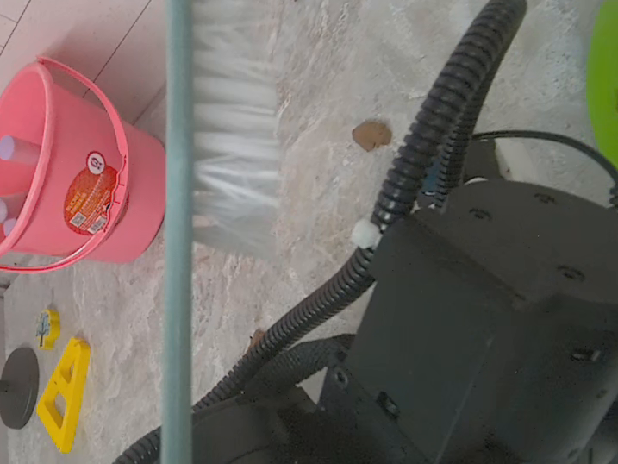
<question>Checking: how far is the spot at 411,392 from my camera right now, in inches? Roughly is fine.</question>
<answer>around 7 in</answer>
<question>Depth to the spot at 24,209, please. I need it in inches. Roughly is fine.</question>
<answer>around 20 in</answer>
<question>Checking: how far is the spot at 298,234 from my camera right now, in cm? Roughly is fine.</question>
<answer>around 53 cm</answer>
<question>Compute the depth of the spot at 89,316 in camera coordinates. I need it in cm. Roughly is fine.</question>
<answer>around 73 cm</answer>
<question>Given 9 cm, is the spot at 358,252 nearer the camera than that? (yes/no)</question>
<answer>no</answer>
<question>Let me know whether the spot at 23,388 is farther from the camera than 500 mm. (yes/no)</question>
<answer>yes</answer>
